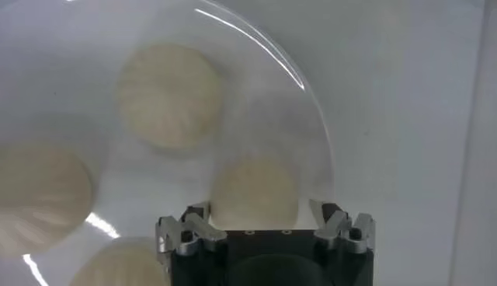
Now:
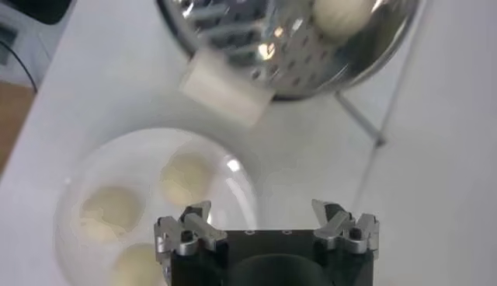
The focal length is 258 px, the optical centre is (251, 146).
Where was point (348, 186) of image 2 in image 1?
[454, 64]
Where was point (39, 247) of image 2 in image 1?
out of view
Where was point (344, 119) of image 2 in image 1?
out of view
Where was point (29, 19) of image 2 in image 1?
out of view
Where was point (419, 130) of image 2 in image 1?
out of view
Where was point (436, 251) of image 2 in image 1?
out of view
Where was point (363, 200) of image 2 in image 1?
[482, 84]
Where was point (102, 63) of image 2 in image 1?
out of view
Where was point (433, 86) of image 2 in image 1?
out of view
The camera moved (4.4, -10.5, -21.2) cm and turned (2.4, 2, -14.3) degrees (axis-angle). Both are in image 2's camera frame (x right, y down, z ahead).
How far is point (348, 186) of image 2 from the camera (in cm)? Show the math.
In image 1: (454, 64)
Lens distortion: small
With the camera's turn undone = (454, 64) rotated by (-2.4, -2, 14.3) degrees = (450, 127)
Disparity in x = 450 − 348 = 102 px
Pixels from centre = 450 − 251 = 199 px
Depth = (focal length × move right − pixels from centre × move ahead) / disparity = (258 × 4.4 − 199 × (-21.2)) / 102 = (1135.2 − (-4218.8)) / 102 = 5354 / 102 = 52.5 cm
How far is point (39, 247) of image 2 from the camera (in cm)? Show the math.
In image 1: out of view, so can't triangulate
Depth ≈ 37.8 cm
